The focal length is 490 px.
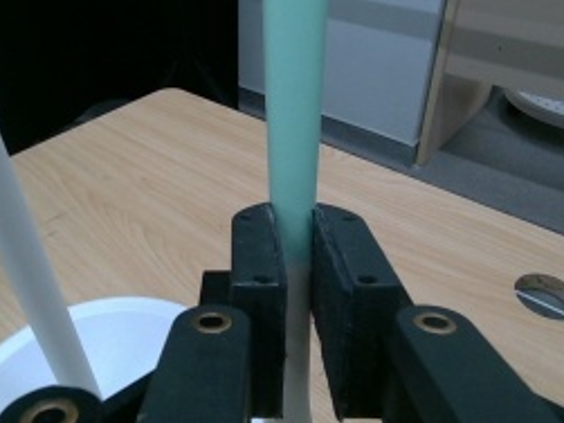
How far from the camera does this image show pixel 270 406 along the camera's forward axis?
82 millimetres

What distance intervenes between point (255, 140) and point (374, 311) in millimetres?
529

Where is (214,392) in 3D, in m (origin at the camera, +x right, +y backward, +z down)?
(-0.008, -0.057, 0.021)

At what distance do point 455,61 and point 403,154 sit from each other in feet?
1.103

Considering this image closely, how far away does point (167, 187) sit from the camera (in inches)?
20.20

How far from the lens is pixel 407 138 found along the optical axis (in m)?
1.596

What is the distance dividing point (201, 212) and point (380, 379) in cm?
41.3

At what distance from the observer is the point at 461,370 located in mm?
62

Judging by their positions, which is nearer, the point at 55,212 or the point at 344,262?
the point at 344,262

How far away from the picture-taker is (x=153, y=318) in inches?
14.31

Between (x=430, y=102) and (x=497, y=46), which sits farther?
(x=430, y=102)

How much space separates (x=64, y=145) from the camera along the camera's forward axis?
581 mm

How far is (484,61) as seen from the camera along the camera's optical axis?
1359 mm

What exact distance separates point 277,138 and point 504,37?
4.602ft

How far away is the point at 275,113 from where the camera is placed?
9.0 centimetres

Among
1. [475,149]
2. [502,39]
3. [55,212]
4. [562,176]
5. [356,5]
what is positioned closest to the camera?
[55,212]

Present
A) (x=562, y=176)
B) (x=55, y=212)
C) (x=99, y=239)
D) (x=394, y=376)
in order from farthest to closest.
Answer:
(x=562, y=176) → (x=55, y=212) → (x=99, y=239) → (x=394, y=376)

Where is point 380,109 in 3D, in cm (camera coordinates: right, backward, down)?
(31.7, -160.3, -33.0)

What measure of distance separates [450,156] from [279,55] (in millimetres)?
1706

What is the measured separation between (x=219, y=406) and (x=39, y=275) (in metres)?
0.170

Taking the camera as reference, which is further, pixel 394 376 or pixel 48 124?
pixel 48 124

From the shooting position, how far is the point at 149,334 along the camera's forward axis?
1.173 ft

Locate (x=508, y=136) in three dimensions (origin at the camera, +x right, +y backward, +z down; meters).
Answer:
(0.808, -1.796, -0.269)
